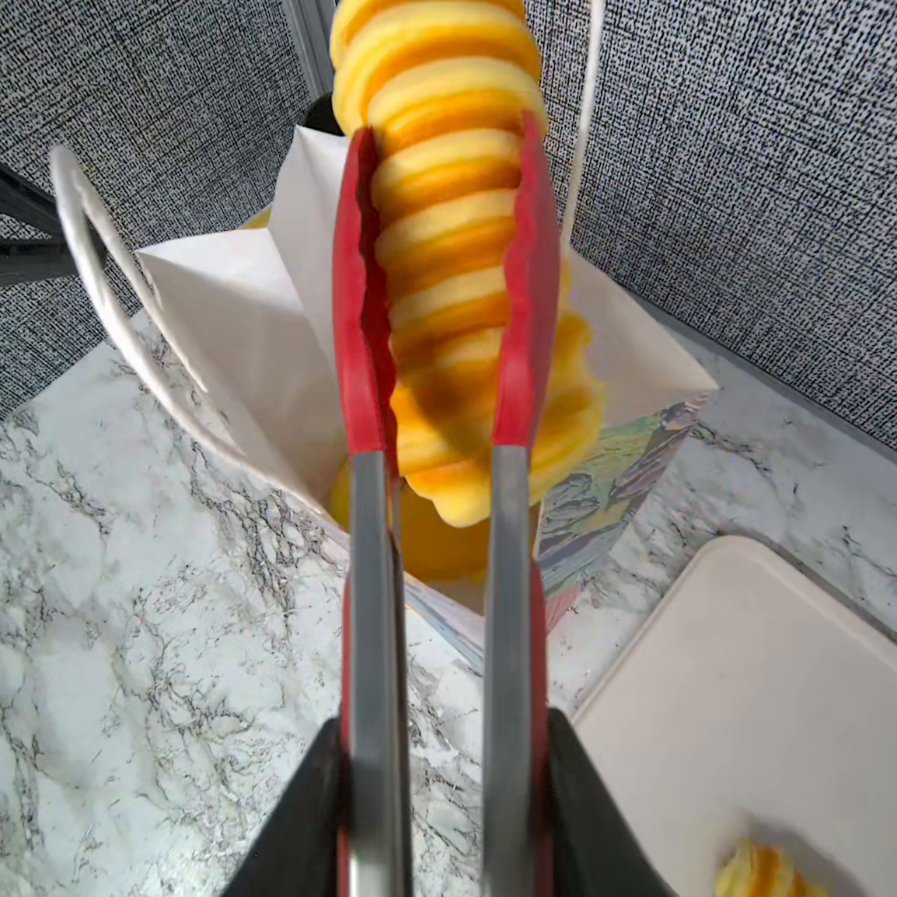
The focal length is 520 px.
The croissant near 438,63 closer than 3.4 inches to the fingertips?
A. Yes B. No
B. No
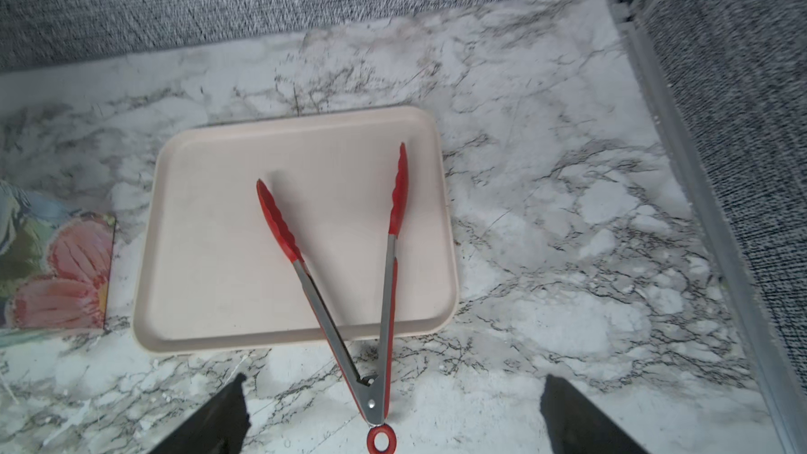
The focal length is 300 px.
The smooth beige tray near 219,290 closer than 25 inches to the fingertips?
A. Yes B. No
A. Yes
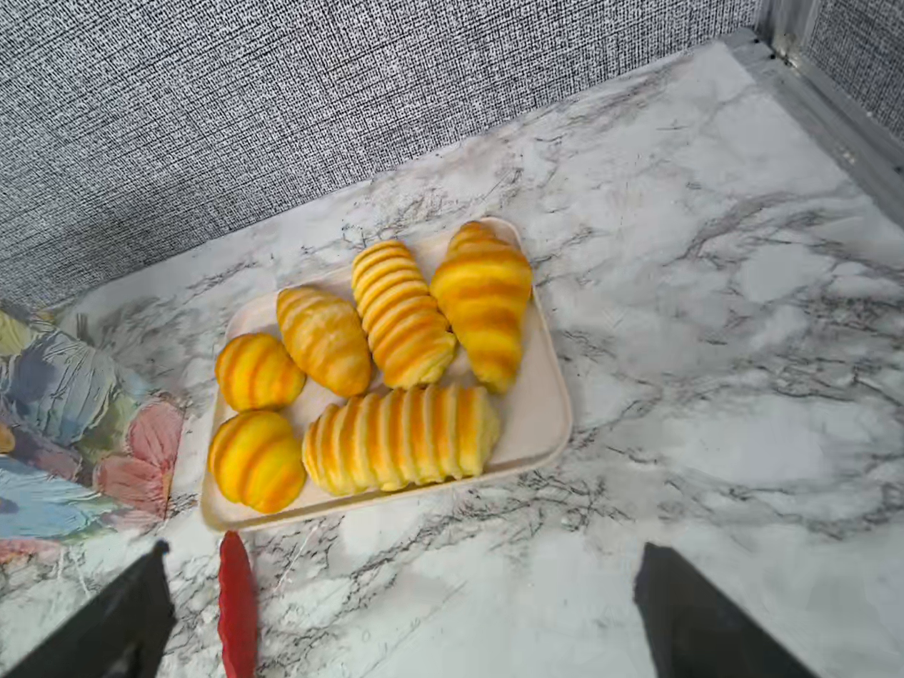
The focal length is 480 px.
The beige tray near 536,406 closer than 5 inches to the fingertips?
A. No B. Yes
A. No
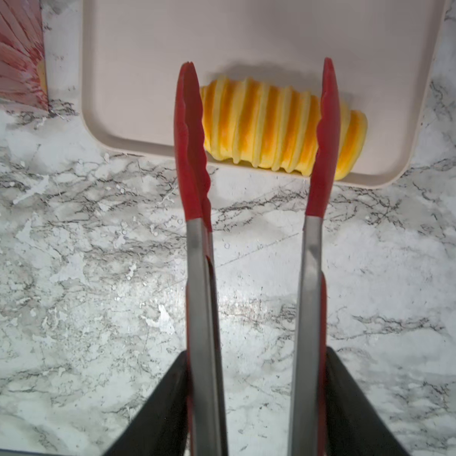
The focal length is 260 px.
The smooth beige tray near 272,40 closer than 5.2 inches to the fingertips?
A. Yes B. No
B. No
